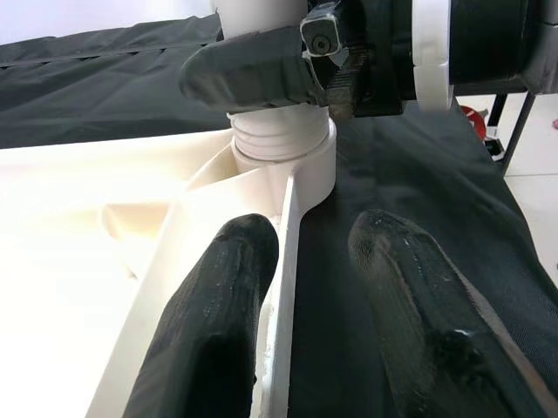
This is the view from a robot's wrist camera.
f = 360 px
[request] From the camera, how far is the spot at (421, 259)? Report lengths in cm.
[reply] 6.7 centimetres
[request] The spot at (382, 342) is it farther from camera than the spot at (330, 124)? Write 1 for yes and 0 for no.
[reply] 0
[request] Please tell me the depth of the spot at (91, 56) as seen from the camera. Report lengths in cm.
[reply] 46.7 centimetres
